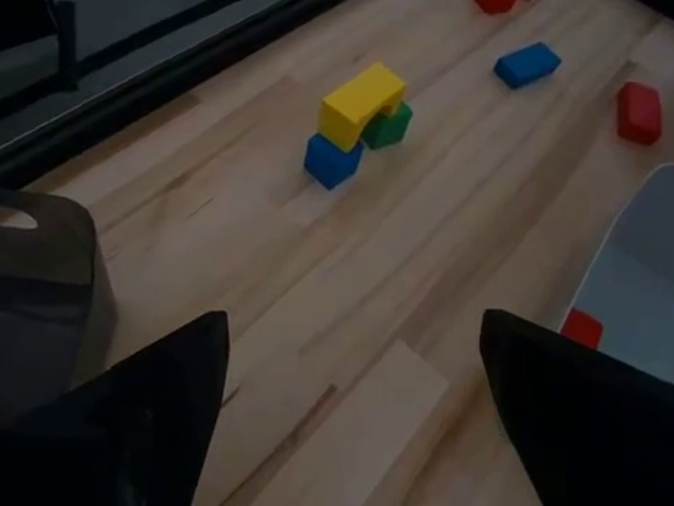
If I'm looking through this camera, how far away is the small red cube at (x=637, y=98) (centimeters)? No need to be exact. about 42 cm
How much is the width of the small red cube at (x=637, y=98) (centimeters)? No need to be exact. about 4 cm
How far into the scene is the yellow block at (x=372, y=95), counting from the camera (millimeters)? about 317 mm
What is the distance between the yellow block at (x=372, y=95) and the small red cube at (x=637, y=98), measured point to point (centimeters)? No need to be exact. about 28 cm
